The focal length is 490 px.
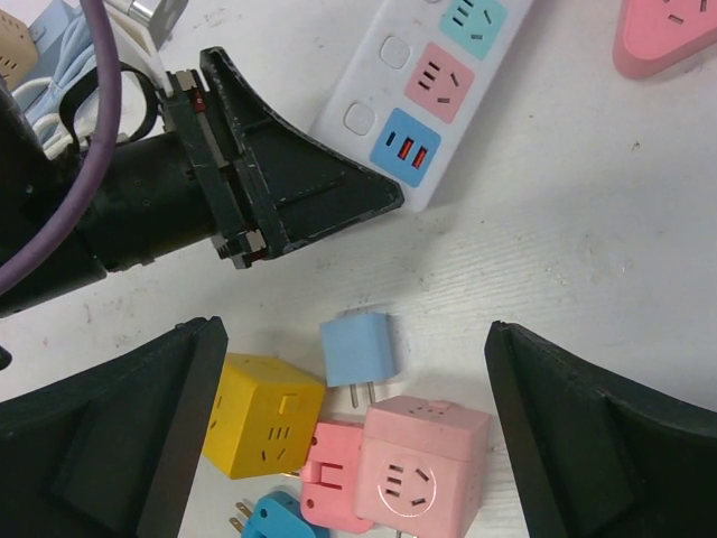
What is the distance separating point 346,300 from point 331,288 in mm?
15

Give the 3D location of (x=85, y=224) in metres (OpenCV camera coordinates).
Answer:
(-0.111, -0.018, 0.198)

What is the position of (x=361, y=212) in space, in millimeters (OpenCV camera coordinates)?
(2, -30, 256)

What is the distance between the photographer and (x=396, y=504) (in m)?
0.25

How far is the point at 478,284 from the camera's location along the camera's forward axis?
30.6 centimetres

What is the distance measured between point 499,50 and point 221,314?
0.889 feet

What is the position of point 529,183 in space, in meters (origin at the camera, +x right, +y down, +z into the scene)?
(0.107, -0.053, 0.302)

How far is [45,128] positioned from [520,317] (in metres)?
0.47

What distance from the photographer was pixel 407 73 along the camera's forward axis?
10.68 inches

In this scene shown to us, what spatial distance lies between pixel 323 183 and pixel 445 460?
0.496 feet

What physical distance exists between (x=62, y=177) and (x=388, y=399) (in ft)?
0.67

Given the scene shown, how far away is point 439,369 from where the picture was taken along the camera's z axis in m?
0.31

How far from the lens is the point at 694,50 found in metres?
0.26

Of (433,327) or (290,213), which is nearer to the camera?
(290,213)

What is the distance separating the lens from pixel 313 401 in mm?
314

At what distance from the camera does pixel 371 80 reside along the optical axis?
0.870 ft

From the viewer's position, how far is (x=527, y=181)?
0.992 ft

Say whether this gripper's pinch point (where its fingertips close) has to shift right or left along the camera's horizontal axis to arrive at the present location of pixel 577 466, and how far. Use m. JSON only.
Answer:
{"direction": "right", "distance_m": 0.041}

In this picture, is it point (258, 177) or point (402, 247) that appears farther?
point (402, 247)

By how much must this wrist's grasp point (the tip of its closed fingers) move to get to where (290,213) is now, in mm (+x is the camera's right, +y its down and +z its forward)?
(-31, -45, 88)

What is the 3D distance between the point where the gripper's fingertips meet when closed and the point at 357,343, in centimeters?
15.8

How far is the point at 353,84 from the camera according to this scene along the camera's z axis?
0.26 metres

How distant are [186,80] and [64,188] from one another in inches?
2.77

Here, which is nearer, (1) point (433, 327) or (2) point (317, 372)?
(1) point (433, 327)

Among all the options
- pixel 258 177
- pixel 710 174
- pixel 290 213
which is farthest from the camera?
pixel 710 174

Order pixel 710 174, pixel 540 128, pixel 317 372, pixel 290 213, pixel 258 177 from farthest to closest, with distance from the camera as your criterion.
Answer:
pixel 317 372 → pixel 540 128 → pixel 710 174 → pixel 290 213 → pixel 258 177

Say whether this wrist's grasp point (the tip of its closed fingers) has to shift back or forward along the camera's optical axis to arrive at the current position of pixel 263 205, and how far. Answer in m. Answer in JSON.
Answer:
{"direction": "forward", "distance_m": 0.069}
